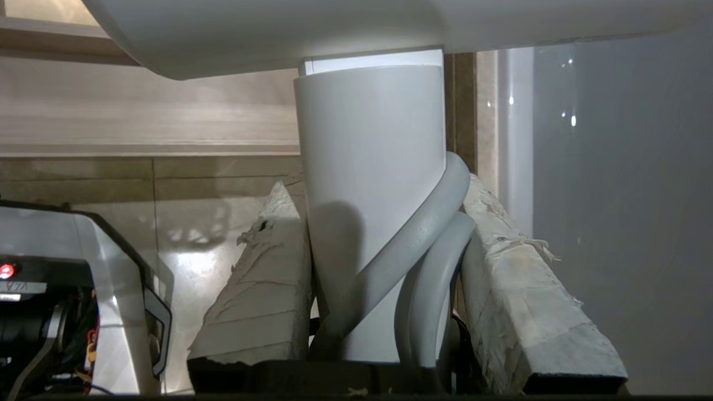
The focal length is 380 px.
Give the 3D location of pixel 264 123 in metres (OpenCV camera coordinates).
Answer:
(-0.191, -0.160, 0.794)

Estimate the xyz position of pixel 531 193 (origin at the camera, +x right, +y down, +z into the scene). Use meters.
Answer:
(0.273, -0.010, 0.604)

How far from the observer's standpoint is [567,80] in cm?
56.0

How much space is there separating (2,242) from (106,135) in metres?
0.243

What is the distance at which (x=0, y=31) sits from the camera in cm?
53.7

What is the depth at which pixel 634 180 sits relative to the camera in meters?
0.521

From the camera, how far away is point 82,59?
643mm

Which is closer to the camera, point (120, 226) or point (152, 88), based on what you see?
point (152, 88)

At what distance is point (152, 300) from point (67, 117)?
0.393 metres

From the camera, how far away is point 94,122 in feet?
2.207

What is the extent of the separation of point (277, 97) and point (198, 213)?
379mm

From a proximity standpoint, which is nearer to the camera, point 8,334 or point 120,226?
point 8,334

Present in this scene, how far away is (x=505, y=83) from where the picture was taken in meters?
0.583

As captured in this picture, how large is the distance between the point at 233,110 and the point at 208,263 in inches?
16.76

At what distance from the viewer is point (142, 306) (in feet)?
2.543

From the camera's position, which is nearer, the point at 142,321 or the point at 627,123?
the point at 627,123

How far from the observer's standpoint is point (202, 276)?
3.212 feet
